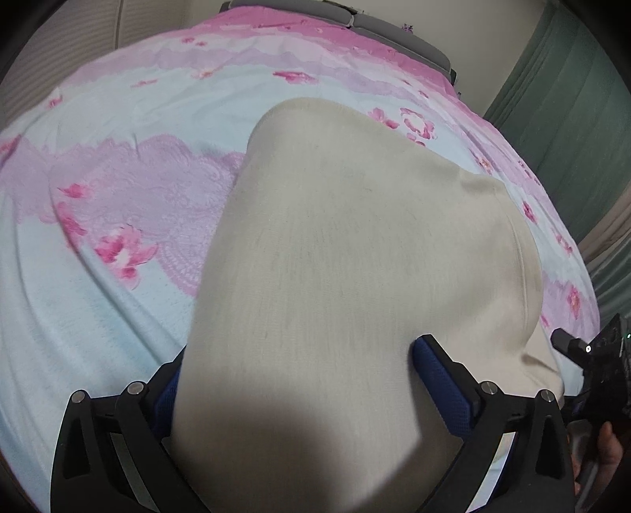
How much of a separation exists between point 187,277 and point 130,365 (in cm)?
6.0

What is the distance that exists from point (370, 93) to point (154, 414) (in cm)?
46.4

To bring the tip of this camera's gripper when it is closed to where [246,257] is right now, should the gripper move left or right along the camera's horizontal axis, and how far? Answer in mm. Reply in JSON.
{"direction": "left", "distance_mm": 23}

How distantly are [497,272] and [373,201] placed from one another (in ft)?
0.378

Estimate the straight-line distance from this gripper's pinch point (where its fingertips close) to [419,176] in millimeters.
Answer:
126

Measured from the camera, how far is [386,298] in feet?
0.334

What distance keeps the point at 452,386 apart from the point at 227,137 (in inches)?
9.64

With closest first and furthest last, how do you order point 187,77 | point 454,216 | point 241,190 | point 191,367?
point 191,367, point 241,190, point 454,216, point 187,77

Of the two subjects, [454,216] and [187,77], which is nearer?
[454,216]

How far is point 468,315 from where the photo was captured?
0.124 meters

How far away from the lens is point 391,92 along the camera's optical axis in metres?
0.360

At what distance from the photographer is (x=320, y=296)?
0.288 ft

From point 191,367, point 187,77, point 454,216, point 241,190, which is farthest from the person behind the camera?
point 187,77

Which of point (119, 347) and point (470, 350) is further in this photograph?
point (470, 350)

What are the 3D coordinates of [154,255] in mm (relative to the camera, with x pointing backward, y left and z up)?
(-121, 93, 8)

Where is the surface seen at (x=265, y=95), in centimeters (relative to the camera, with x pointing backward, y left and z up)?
(-23.1, 5.6, 20.6)

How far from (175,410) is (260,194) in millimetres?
90

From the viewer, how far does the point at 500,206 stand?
0.549 feet

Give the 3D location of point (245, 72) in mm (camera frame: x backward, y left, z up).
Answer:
(-269, 102, 300)

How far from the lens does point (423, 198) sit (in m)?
0.142

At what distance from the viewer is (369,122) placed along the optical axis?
149 mm

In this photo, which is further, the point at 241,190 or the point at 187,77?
the point at 187,77

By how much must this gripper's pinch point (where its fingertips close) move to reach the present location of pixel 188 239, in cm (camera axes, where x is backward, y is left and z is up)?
(-0.6, 7.7, 5.3)

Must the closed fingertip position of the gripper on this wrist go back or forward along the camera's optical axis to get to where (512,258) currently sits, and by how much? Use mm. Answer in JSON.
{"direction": "forward", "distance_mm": 20}

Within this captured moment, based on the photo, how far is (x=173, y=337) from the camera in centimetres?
9.8

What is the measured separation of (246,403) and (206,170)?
0.173 metres

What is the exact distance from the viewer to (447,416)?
0.215 ft
